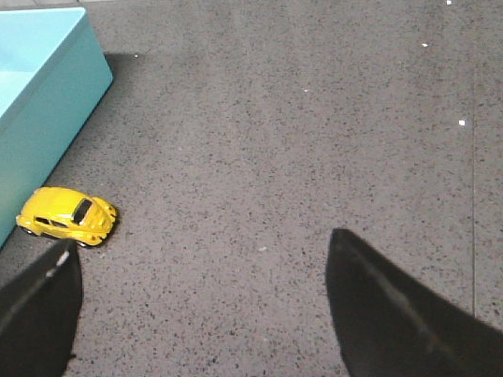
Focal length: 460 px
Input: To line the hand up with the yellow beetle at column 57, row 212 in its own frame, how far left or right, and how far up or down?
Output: 13.8 cm to the left / 14.2 cm down
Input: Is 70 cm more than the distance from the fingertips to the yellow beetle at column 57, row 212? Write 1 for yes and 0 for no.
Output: 1
